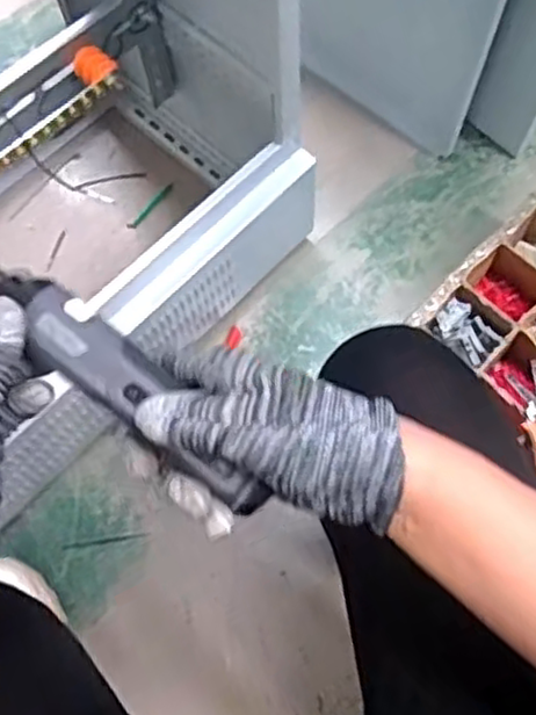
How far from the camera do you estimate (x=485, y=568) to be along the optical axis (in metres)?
0.359

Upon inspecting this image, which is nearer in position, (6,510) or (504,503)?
(504,503)

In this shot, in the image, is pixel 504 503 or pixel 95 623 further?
pixel 95 623

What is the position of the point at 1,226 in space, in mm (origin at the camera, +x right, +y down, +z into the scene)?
(-345, -171, 1069)

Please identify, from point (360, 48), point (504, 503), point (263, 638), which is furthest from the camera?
point (360, 48)

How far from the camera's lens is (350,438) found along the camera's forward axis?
358mm

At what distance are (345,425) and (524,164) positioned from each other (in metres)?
0.825

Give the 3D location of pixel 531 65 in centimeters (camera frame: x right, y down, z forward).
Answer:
(32.7, -36.2, 95.4)

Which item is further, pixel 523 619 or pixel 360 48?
pixel 360 48

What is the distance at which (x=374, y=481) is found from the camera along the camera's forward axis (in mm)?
361

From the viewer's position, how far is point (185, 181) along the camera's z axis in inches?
42.54

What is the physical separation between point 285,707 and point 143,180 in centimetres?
66.7

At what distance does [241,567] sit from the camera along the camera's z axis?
0.902m

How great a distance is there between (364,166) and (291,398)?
0.789m

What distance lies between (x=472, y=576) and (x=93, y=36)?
694 mm

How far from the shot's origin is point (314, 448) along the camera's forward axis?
355 mm

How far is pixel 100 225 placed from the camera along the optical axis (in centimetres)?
106.6

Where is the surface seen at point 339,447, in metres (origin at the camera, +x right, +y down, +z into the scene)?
(0.032, 0.039, 0.356)

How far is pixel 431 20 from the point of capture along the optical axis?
0.905 meters

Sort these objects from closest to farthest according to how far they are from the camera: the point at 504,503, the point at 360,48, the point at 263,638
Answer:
the point at 504,503 < the point at 263,638 < the point at 360,48

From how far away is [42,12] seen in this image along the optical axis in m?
1.190

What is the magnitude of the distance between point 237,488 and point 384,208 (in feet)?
2.408

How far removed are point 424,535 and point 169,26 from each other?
71.0cm
